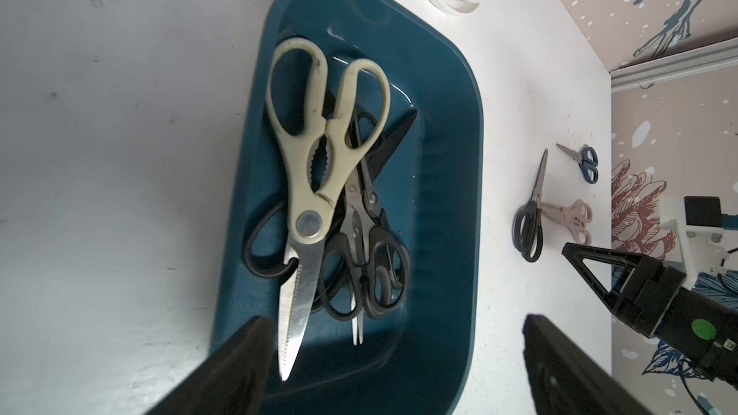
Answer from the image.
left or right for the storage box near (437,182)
right
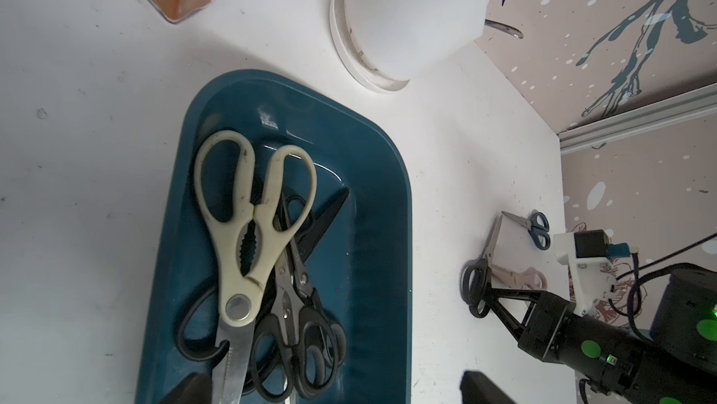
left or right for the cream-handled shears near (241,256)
left
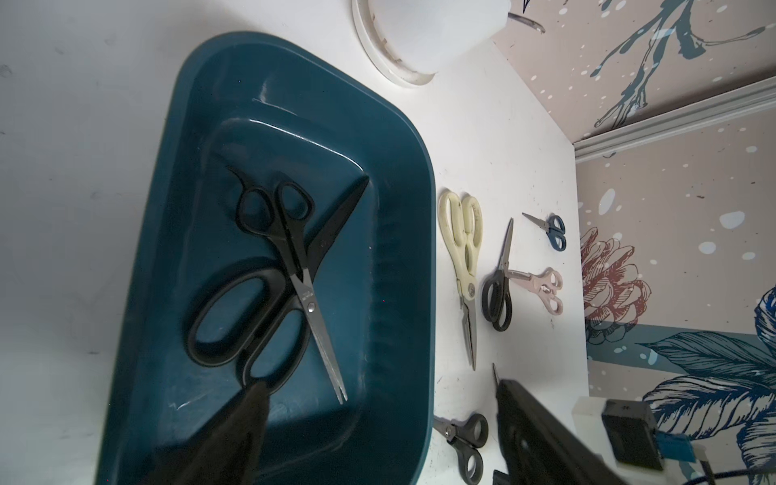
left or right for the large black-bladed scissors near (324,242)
left
